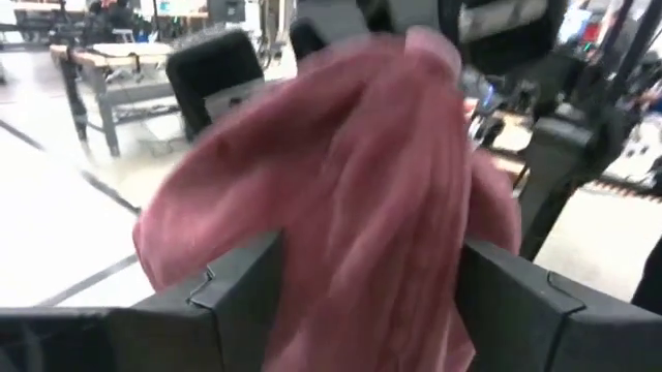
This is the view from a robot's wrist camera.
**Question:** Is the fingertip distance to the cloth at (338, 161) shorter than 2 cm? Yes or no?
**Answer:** No.

